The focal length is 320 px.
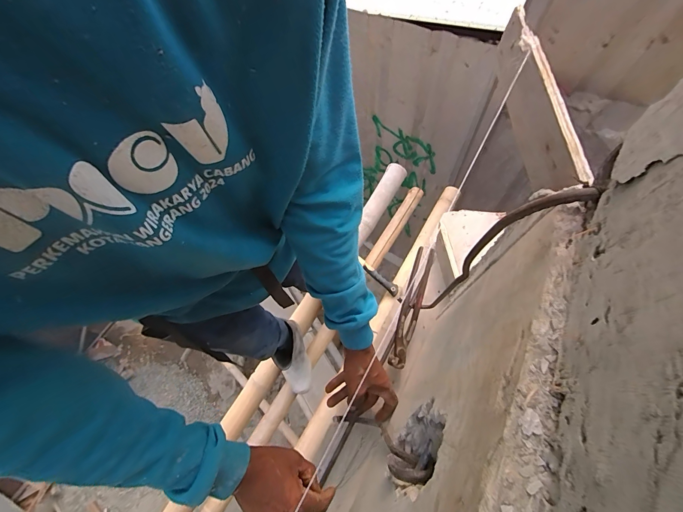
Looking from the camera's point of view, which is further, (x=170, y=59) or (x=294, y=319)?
(x=294, y=319)

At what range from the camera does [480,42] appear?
3.700 feet

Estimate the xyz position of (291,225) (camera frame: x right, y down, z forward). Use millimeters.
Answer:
(-59, -36, 370)

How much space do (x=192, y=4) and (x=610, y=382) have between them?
26.0 cm

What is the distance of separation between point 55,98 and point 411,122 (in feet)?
5.253

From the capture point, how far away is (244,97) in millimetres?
222

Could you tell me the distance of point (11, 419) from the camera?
0.730ft

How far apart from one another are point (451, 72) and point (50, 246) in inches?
57.13

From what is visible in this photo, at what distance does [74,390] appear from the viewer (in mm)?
265

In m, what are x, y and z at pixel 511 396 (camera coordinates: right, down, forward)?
(0.088, 0.073, 0.164)

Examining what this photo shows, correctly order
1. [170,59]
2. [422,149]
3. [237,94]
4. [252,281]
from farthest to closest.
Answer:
[422,149] > [252,281] > [237,94] > [170,59]

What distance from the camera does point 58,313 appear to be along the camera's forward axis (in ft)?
0.805

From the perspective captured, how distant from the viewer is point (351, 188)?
36.5 centimetres

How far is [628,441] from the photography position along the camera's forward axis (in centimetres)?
10.6

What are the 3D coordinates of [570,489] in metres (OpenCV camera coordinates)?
(0.090, 0.092, 0.124)

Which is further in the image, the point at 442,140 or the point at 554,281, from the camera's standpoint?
the point at 442,140

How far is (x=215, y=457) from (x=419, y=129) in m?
1.578

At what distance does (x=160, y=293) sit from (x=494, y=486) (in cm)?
31.9

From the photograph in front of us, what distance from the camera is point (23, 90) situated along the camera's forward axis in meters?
0.139

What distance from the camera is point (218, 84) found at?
20.6 cm

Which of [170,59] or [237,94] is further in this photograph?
[237,94]

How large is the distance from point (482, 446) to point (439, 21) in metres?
1.409

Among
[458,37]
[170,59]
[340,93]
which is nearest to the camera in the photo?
[170,59]
